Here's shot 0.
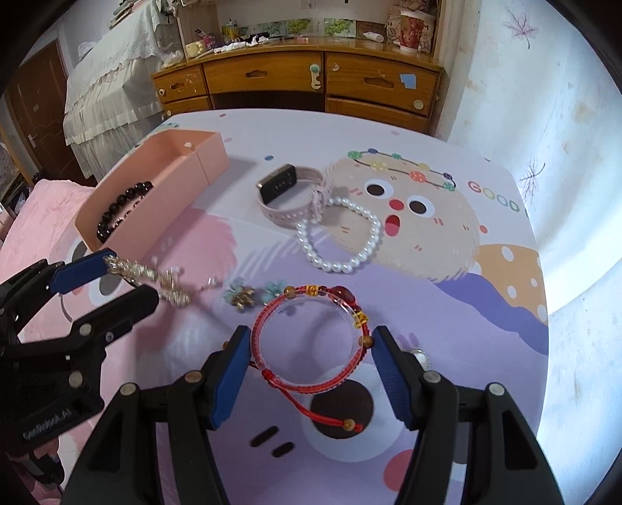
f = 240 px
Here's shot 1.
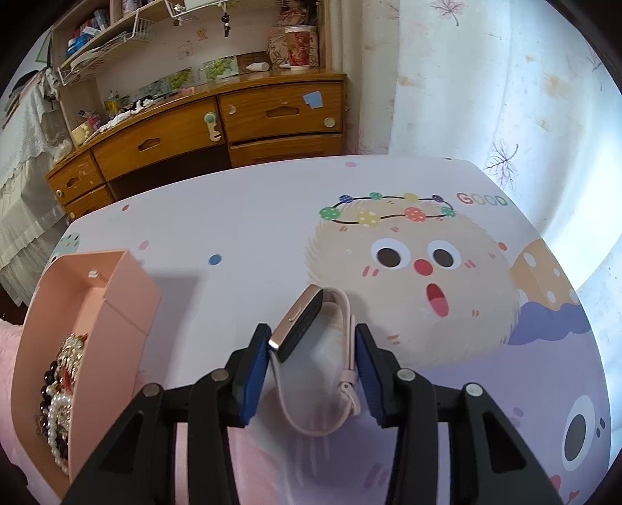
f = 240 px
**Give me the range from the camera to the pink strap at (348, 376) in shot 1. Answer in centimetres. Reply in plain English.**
I'd estimate 10.6 cm.

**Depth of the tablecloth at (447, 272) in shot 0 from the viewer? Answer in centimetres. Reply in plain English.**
Roughly 17.2 cm.

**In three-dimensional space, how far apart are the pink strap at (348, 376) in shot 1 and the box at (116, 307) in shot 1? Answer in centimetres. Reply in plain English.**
That's roughly 13.3 cm.

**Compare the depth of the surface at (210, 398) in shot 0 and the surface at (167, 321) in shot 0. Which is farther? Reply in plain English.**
the surface at (167, 321) in shot 0

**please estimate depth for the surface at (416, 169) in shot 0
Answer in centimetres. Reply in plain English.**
23.9 cm or so.

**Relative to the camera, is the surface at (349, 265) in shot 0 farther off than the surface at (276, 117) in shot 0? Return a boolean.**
false

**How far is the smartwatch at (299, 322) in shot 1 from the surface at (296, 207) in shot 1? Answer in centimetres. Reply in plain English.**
About 11.7 cm apart.

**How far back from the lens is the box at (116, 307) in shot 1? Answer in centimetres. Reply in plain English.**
10.1 cm from the camera.

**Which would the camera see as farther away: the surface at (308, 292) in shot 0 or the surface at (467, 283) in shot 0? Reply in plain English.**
The surface at (467, 283) in shot 0 lies farther out.

